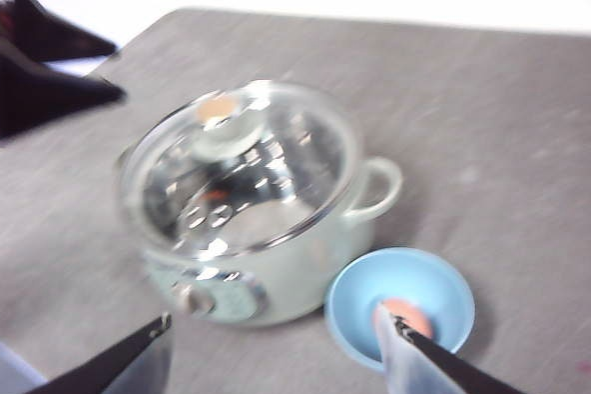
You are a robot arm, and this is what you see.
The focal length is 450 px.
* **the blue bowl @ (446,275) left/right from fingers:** Right: 14.9 cm.
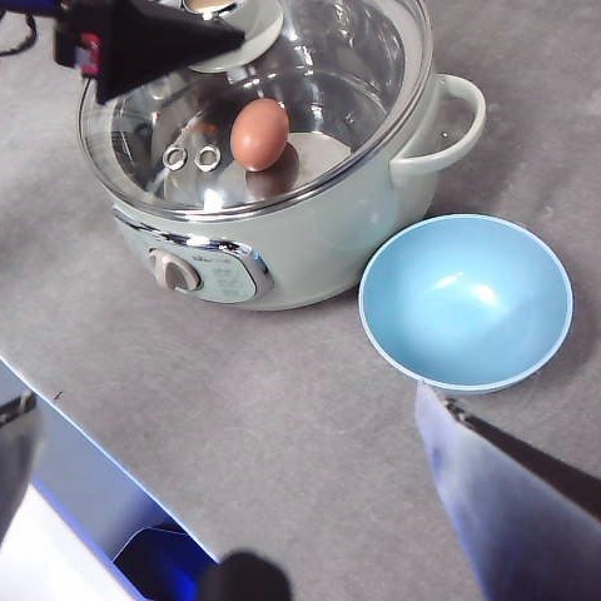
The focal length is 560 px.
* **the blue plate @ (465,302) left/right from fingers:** Right: 15.8 cm.
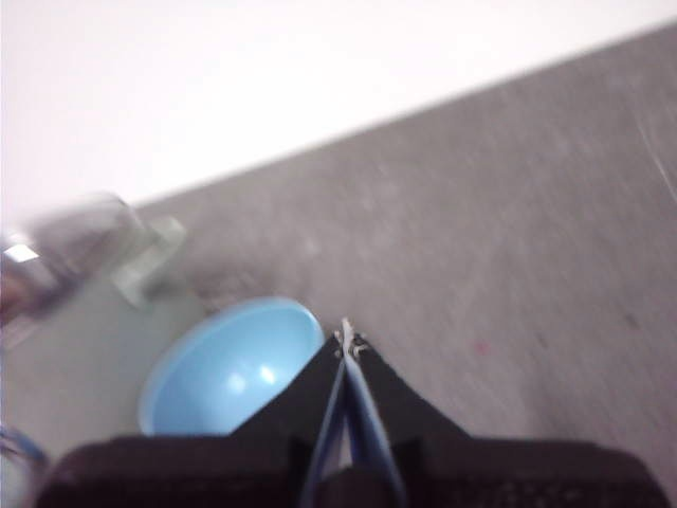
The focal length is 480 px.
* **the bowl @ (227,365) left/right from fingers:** Left: 8.5 cm.
